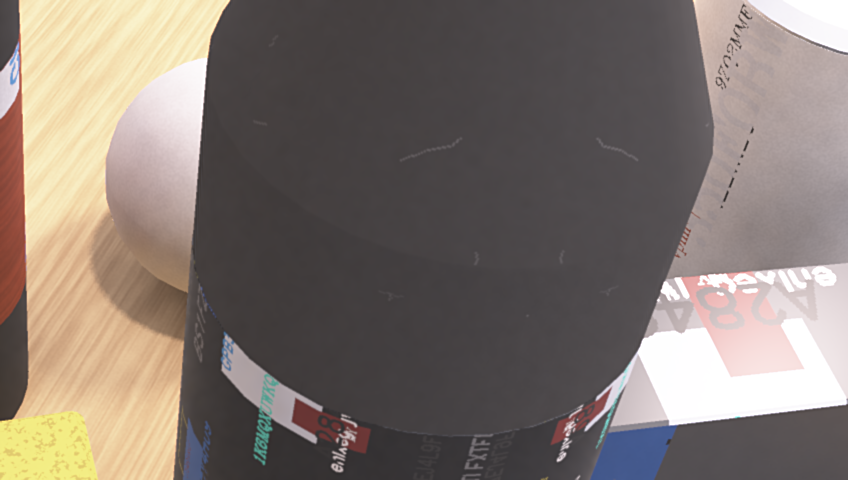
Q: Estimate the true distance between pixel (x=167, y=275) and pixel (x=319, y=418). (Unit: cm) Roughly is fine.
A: 19
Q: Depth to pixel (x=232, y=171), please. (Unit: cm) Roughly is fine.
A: 22
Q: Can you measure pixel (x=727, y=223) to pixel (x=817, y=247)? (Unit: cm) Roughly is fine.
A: 3
